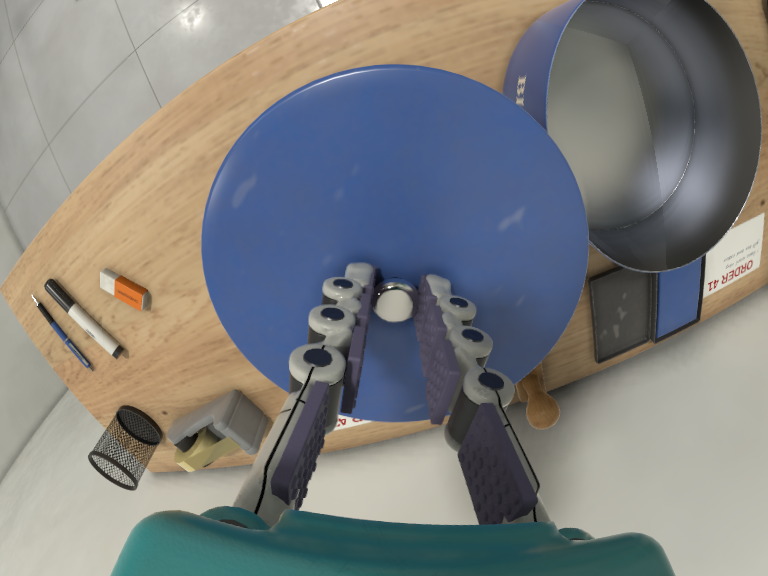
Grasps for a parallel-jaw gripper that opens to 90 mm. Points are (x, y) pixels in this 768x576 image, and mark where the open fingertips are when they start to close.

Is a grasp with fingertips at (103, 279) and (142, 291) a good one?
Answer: No

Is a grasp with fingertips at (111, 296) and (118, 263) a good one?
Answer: Yes

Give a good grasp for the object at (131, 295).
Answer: [[99, 257], [150, 319]]

